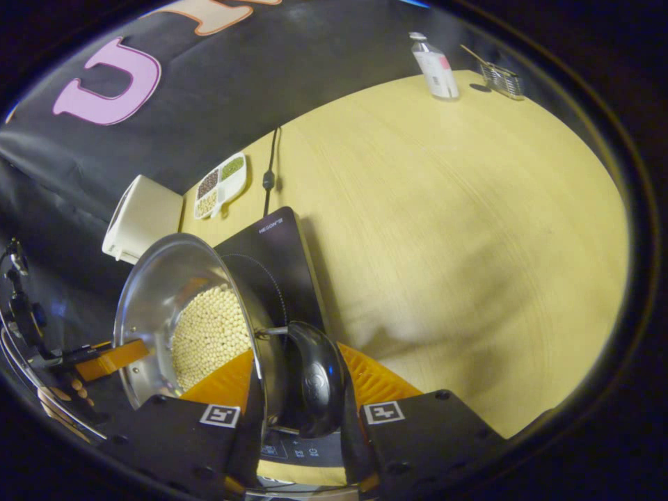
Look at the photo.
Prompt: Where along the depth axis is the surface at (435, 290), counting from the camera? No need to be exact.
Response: Around 21 cm.

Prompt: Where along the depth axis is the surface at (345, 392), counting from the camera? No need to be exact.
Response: Around 9 cm.

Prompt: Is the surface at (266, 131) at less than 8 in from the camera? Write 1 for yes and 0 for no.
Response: 0

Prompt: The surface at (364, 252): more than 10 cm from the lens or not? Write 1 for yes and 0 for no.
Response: 1

